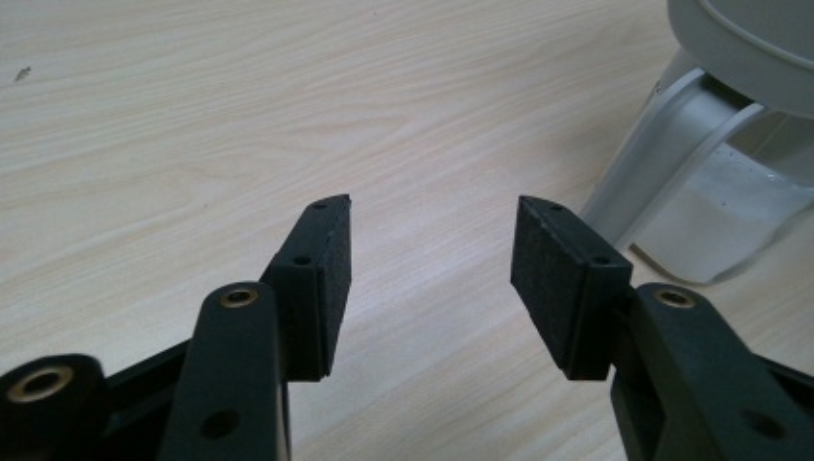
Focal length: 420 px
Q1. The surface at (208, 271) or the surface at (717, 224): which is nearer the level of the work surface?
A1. The surface at (208, 271)

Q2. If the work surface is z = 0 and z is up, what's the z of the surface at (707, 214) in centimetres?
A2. 4 centimeters

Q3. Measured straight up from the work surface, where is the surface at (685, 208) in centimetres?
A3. 4 centimeters

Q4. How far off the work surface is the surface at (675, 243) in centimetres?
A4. 2 centimeters

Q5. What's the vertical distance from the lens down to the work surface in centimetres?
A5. 16 centimeters

